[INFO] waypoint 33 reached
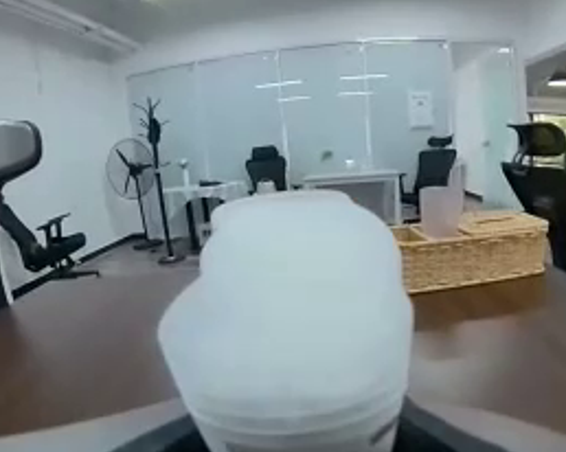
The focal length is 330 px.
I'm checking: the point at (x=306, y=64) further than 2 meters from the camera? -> yes
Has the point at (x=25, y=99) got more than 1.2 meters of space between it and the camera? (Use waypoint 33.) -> yes
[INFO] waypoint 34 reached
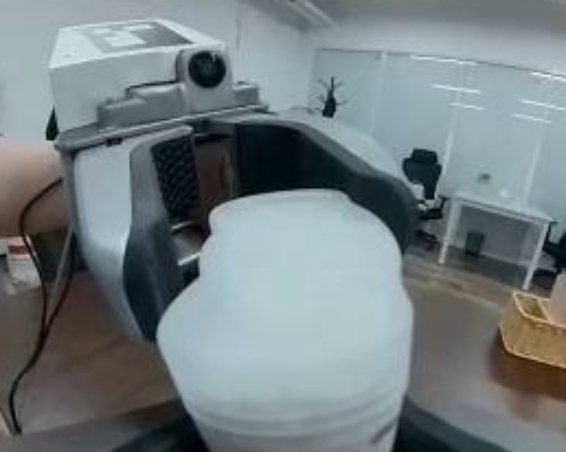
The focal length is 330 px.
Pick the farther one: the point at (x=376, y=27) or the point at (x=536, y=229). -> point at (x=376, y=27)
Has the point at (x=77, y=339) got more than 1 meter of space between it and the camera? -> no
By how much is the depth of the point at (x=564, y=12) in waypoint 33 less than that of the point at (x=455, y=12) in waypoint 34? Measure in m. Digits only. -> 1.0
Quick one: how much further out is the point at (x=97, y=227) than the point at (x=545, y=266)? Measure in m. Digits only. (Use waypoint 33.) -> 3.4
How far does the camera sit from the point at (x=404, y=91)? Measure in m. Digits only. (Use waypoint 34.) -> 3.9
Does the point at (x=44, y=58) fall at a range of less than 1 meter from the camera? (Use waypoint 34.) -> no
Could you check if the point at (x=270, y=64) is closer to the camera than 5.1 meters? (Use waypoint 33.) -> yes
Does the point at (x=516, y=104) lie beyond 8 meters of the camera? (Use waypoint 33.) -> no
